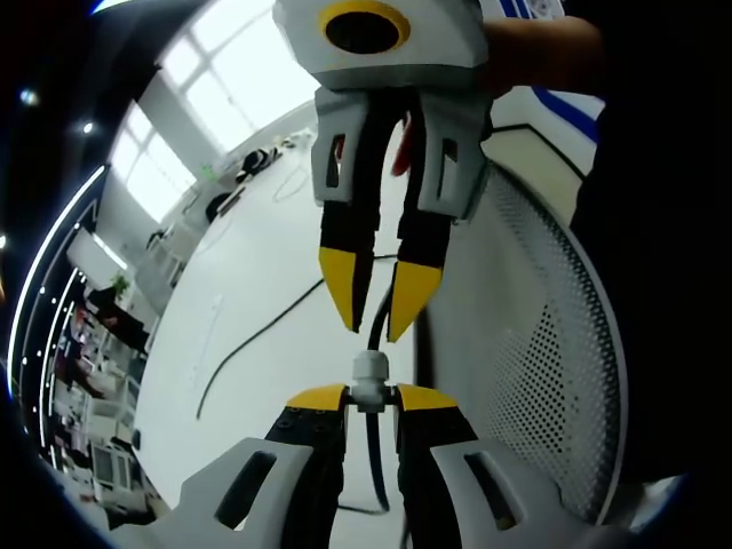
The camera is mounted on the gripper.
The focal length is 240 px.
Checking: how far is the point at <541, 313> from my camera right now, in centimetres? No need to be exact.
The distance between the lens and the point at <541, 313> is 11 cm.
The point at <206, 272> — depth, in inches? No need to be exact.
The range from the camera to the point at <206, 272> is 32 in.
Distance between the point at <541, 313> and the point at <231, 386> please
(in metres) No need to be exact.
Measured in 3D, the distance from the point at <541, 313> to the point at <231, 386> is 0.55 m.
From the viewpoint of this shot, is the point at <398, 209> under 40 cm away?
no
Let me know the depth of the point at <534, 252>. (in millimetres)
In this image, the depth of the point at <534, 252> is roughly 117 mm.
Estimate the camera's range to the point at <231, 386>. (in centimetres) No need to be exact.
The estimated depth of the point at <231, 386> from the camera is 42 cm.
